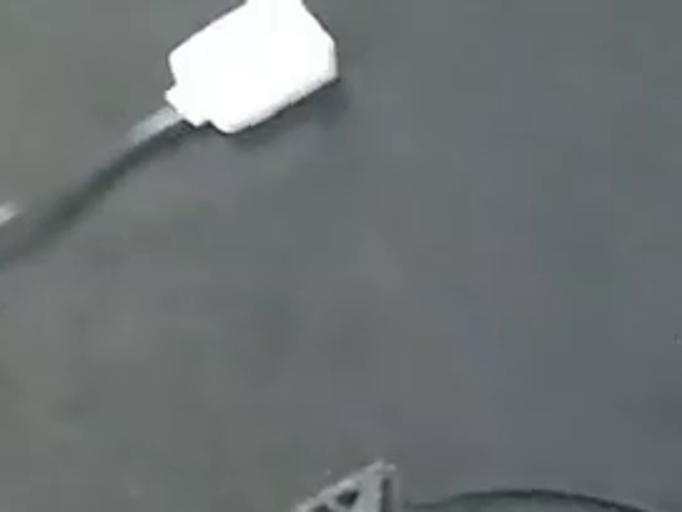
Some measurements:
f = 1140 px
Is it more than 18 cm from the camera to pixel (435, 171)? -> yes
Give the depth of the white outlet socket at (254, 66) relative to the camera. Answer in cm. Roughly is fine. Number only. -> 41
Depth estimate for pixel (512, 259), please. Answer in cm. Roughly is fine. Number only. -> 38
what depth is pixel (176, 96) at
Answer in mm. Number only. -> 410
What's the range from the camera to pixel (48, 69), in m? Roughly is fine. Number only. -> 0.42
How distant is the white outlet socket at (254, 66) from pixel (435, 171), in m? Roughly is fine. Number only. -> 0.07
